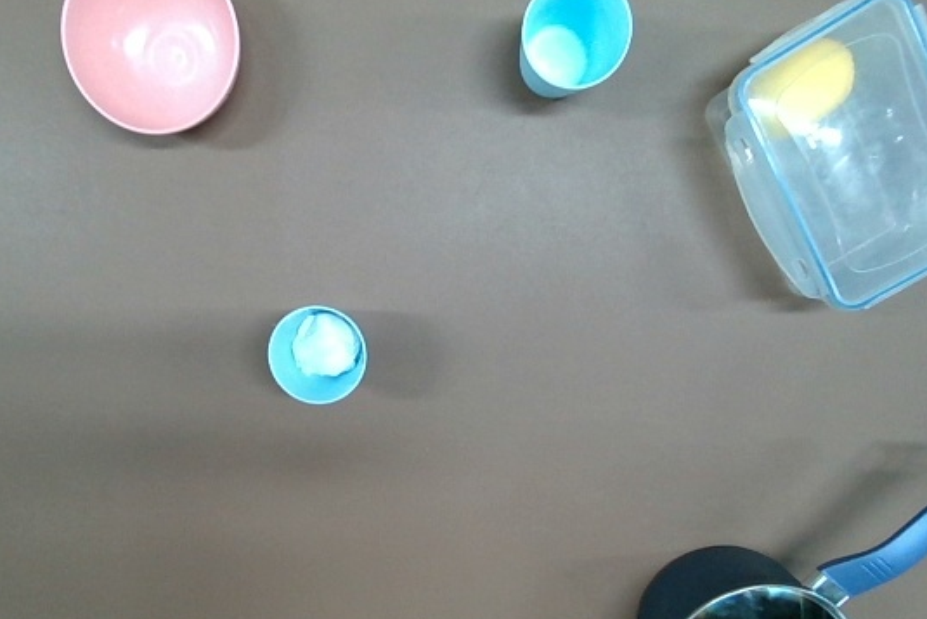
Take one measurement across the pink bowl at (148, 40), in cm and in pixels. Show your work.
Real size ~ 13.3 cm
Edges: (64, 55), (238, 55)
Size in the image = 238 - 64 = 174 px
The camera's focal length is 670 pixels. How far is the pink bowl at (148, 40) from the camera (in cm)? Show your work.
Depth = focal length * real size / size in the image = 670 * 13.3 / 174 = 51.2 cm
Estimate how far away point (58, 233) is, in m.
0.582
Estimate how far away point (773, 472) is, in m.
0.619
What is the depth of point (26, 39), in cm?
54.7
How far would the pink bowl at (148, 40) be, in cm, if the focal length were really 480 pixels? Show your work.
Depth = focal length * real size / size in the image = 480 * 13.3 / 174 = 36.7 cm
